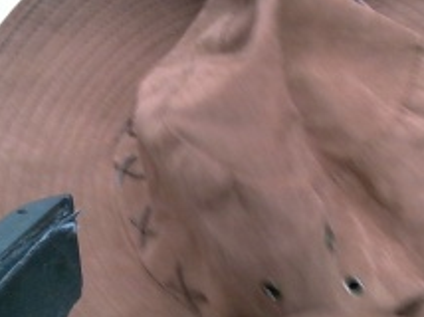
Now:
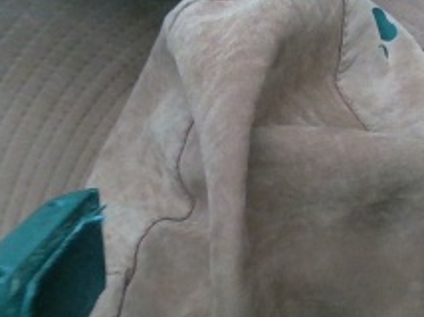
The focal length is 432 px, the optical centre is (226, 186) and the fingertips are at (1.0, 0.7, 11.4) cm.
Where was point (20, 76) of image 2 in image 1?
[106, 18]
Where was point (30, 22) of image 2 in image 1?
out of view
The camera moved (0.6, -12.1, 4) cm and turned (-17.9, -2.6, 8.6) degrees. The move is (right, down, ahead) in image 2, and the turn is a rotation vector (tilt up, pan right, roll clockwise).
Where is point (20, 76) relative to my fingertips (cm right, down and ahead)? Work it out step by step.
Match in image 1: (106, 18)
Lens distortion: small
Without the rotation = (106, 18) rotated by (17.9, 2.6, -8.6) degrees = (67, -137)
Parallax in y = -137 - 76 = -213 px
Pixels from centre = -137 - 186 = -323 px
Depth = (focal length * move down - pixels from centre * move ahead) / parallax = (432 * (-12.1) - (-323) * 4) / (-213) = (-5227.2 - (-1292)) / (-213) = -3935.2 / (-213) = 18.5 cm
Right of the camera = (x - centre x) * depth / focal length = (20 - 226) * 18.5 / 432 = -8.8 cm
Down from the camera = (y - centre y) * depth / focal length = (76 - 186) * 18.5 / 432 = -4.7 cm
From the fingertips = (right, down, depth) - fingertips = (-8.8, -4.7, 18.5) - (1.0, 0.7, 11.4) = (-9.8, -5.4, 7.1) cm
Between the fingers? no
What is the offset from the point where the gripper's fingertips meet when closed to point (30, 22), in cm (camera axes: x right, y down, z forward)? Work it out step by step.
Match in image 1: out of view, so can't triangulate
Depth: about 17.6 cm
Right of the camera = (x - centre x) * depth / focal length = (30 - 226) * 17.6 / 432 = -8.0 cm
Down from the camera = (y - centre y) * depth / focal length = (22 - 186) * 17.6 / 432 = -6.7 cm
From the fingertips = (right, down, depth) - fingertips = (-8.0, -6.7, 17.6) - (1.0, 0.7, 11.4) = (-9.0, -7.4, 6.2) cm
Between the fingers? no
